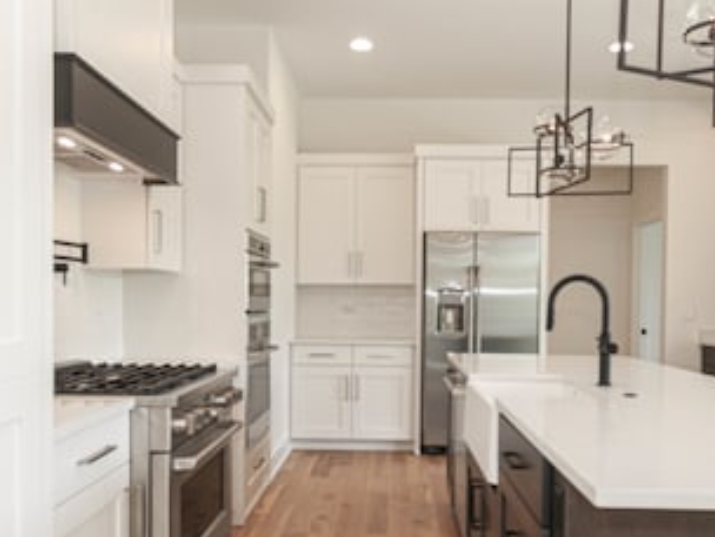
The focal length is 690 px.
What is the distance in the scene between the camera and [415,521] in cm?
366

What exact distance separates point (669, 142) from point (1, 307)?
591 centimetres

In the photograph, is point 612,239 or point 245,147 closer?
point 245,147

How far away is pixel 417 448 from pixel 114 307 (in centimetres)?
268

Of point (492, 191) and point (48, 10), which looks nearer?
point (48, 10)

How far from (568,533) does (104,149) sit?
1.67 m

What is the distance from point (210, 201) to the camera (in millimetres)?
3816

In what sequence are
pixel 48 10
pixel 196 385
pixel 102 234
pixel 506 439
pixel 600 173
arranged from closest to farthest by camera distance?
pixel 48 10, pixel 506 439, pixel 196 385, pixel 102 234, pixel 600 173

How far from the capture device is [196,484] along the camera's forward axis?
244cm

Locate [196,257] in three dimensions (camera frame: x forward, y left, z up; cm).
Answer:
(376, 86, 5)

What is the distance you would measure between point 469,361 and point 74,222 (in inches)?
76.1

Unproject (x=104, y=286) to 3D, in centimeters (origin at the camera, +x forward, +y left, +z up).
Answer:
(345, 124, -10)

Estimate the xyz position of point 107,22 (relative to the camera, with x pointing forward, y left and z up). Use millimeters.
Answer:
(2379, 826, 808)

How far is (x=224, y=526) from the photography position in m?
2.82

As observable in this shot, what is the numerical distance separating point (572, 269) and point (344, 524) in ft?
15.7

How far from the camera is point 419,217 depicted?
5440 millimetres

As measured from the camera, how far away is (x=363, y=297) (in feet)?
19.6

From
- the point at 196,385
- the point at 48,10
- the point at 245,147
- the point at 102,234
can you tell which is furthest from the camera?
the point at 245,147

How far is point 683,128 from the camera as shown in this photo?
19.6ft

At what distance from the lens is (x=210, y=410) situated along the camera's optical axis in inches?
102

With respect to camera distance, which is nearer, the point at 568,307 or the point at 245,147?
the point at 245,147

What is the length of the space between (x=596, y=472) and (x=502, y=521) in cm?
100

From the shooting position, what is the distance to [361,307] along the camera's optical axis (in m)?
5.98
